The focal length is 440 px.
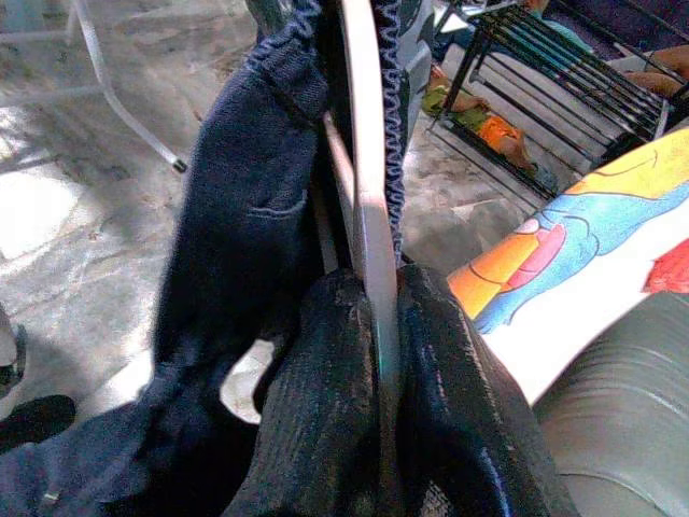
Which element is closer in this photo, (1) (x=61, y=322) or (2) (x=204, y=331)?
(2) (x=204, y=331)

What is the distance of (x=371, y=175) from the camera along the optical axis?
0.288 ft

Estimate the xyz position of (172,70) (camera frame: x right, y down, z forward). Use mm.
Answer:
(-469, -499, 1178)

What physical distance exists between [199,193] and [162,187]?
921 millimetres

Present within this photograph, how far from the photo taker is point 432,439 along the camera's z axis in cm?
5.8

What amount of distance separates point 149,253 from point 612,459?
0.798 metres

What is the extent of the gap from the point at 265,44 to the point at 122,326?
0.778 meters

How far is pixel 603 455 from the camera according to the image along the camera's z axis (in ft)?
1.514

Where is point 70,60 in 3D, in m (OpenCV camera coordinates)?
(-0.678, -0.476, 1.067)

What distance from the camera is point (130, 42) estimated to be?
3.905 feet

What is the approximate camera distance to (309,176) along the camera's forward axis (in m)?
0.106

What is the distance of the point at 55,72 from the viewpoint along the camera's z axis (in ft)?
3.358

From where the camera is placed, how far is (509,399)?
60 millimetres

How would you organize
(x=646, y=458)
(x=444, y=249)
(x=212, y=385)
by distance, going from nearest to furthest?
(x=212, y=385) < (x=646, y=458) < (x=444, y=249)

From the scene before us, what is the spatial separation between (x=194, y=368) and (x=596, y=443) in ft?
1.660

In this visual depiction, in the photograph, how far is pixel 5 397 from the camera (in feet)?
1.426

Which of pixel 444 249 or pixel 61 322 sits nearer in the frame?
pixel 61 322

